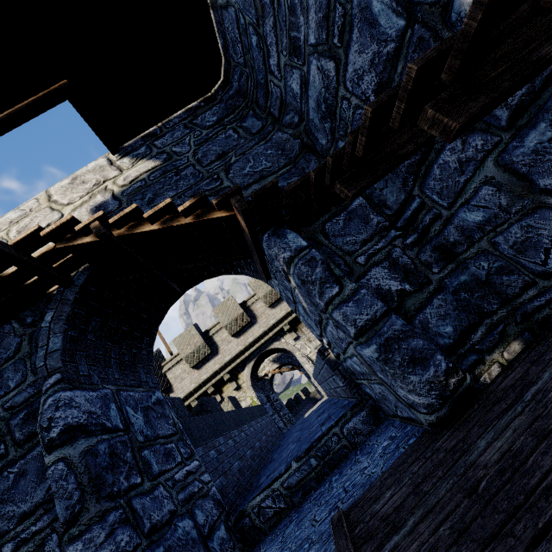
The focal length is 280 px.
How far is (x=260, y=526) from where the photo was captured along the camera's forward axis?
4.01 meters

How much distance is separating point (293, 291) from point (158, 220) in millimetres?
2010

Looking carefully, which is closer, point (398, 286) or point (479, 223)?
point (479, 223)

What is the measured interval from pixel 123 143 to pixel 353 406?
5.85m

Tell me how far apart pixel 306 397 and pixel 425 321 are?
29758 millimetres

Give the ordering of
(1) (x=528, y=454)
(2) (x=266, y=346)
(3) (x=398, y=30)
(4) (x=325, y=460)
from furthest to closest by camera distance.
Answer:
(2) (x=266, y=346), (4) (x=325, y=460), (3) (x=398, y=30), (1) (x=528, y=454)

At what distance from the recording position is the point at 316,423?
6348 mm

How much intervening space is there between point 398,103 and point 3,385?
4.84m

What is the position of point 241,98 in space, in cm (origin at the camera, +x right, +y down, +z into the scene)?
(-60, -304, 474)

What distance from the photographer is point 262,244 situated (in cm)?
372

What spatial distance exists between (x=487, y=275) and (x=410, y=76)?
2473 mm

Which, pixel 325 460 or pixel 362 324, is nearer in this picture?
pixel 362 324

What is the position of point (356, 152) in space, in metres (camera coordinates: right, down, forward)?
(0.58, -0.89, 1.98)

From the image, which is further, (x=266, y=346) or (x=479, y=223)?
(x=266, y=346)

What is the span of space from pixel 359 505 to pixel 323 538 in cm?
48

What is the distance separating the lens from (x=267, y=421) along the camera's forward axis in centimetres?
1201

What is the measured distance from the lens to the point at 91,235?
312 centimetres

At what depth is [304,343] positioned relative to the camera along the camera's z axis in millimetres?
14750

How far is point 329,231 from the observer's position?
11.9 feet

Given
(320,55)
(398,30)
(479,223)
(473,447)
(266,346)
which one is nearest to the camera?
(473,447)

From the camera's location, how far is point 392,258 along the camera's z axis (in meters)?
3.38

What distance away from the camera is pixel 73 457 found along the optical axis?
105 inches

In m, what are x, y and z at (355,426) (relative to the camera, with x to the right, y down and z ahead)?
(1.26, 2.38, 4.37)
